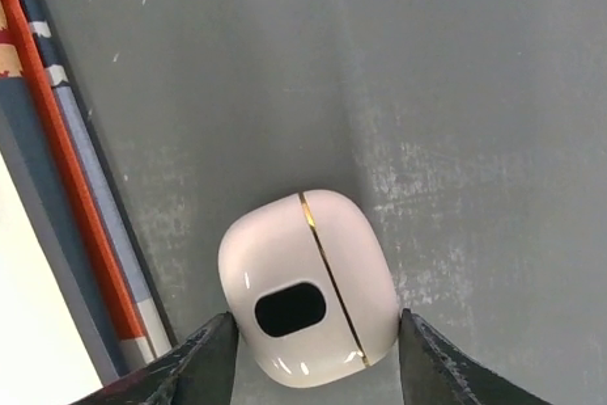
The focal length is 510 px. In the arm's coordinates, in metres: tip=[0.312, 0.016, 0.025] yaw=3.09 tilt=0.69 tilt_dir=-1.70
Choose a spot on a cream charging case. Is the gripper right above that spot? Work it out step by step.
Cream charging case: pixel (306, 279)
Spot straight below the gripper: (318, 324)
Offset right in the image ≈ -0.004 m
Offset up in the image ≈ 0.018 m
Image right, in the arm's axes = (cos(yaw), sin(yaw)) = (cos(3.09), sin(3.09)) = (-0.999, 0.052)
Image up, in the arm's axes = (-sin(yaw), cos(yaw)) = (-0.052, -0.999)
Move = offset right * image right + offset up * image up = -0.004 * (-0.999, 0.052) + 0.018 * (-0.052, -0.999) = (0.003, -0.018) m
New position = tip + move = (0.312, 0.016) + (0.003, -0.018) = (0.315, -0.002) m
Distance to move = sqrt(0.003^2 + (-0.018)^2) = 0.018 m
Lined up (within 0.02 m)? 0.018 < 0.02, so yes
